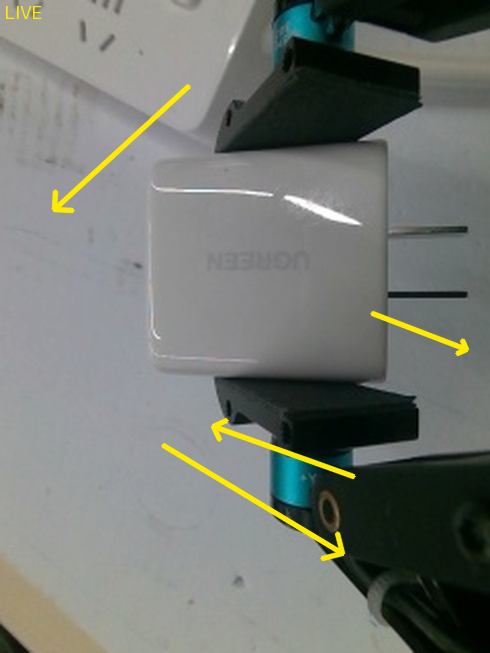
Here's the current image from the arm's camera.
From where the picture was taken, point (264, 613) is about 20.2 centimeters away.
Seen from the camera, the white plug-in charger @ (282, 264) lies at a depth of 9.2 centimeters.
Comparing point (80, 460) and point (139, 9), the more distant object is point (80, 460).
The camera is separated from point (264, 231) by 9.2 centimeters.
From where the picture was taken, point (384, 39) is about 14.2 centimeters away.
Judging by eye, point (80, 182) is 21.3 centimeters from the camera.
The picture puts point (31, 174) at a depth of 22.7 centimeters.
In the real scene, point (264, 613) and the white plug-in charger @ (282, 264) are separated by 17.9 centimeters, point to point.
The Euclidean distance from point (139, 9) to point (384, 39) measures 8.7 centimeters.
